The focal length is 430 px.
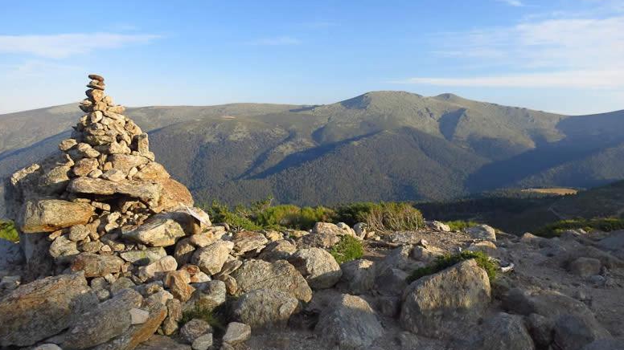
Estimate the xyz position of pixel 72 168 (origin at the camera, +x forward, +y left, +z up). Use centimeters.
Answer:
(1323, 726, 18)

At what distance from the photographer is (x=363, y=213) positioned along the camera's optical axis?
2275 centimetres

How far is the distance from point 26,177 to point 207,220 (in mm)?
5936

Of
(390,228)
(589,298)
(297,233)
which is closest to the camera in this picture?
(589,298)

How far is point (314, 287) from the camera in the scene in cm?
1208

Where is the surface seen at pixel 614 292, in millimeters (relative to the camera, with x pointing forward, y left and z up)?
(12976, -9097, -3541)

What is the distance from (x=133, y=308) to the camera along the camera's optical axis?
8829 mm

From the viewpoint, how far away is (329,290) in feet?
39.8

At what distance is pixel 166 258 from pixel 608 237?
19116 mm

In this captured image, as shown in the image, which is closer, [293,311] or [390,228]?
[293,311]

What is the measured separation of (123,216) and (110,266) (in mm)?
2289

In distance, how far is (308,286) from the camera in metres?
11.6

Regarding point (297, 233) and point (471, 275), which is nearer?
point (471, 275)

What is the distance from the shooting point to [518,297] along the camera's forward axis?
10.8 m

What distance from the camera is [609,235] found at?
796 inches

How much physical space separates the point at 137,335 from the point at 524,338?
7.94 meters

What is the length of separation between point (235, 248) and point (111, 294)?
3.92 meters

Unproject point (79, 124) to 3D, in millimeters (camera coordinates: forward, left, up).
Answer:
(14337, 7655, 1651)

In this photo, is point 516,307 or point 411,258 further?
point 411,258

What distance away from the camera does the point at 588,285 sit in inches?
537

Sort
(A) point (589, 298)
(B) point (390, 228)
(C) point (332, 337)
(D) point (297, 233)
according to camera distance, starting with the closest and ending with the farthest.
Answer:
(C) point (332, 337) < (A) point (589, 298) < (D) point (297, 233) < (B) point (390, 228)

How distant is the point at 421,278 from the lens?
11.0 meters

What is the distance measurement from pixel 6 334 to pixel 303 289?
643cm
